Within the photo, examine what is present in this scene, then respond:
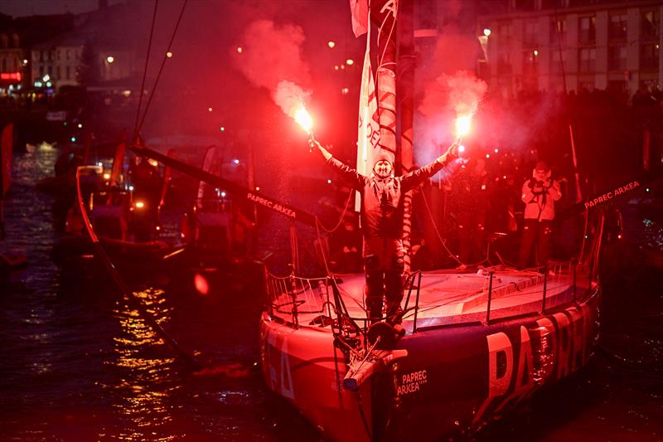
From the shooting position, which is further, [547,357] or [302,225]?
[302,225]

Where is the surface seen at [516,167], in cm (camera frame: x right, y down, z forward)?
(618, -177, 2828)

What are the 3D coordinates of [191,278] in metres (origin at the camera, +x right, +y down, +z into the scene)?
(-3.43, 1.40, 20.80)

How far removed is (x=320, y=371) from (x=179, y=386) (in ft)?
16.0

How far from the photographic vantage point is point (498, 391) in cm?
1055

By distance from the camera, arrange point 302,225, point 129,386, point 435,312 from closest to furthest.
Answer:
point 435,312 < point 129,386 < point 302,225

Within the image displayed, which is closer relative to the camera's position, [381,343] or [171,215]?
[381,343]

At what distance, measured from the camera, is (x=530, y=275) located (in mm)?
13719

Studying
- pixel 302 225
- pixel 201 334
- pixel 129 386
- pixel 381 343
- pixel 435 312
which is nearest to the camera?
pixel 381 343

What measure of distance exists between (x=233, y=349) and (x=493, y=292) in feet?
20.4

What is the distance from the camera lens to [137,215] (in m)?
25.8

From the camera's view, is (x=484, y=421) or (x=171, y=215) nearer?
(x=484, y=421)

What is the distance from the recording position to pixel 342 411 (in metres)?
9.63

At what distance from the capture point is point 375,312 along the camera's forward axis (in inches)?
394

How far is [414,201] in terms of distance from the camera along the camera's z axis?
14.7 m

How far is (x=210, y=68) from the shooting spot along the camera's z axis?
6097 cm

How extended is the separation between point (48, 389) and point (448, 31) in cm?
1280

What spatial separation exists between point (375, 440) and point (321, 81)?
359 inches

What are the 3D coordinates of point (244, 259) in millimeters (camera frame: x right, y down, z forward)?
(-2107, 939, 20422)

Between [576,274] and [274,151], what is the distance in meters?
50.0

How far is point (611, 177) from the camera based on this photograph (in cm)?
4244

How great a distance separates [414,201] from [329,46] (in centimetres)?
304

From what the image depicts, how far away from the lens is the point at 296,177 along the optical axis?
4744 cm
